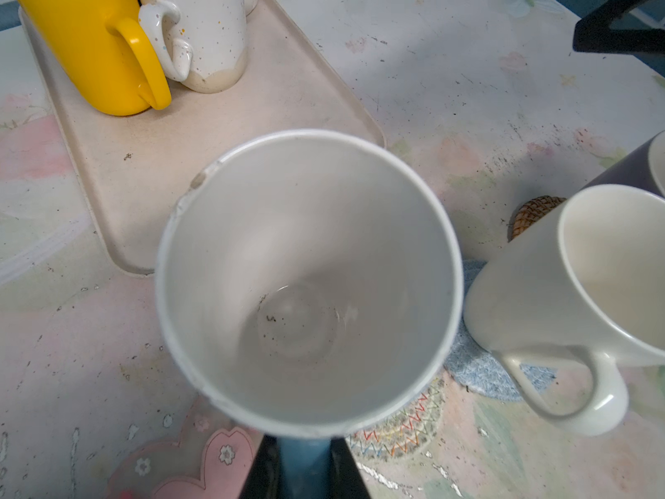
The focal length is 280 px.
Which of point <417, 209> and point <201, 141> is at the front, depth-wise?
Looks like point <417, 209>.
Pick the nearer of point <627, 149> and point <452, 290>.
The closer one is point <452, 290>.
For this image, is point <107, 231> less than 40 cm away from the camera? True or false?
true
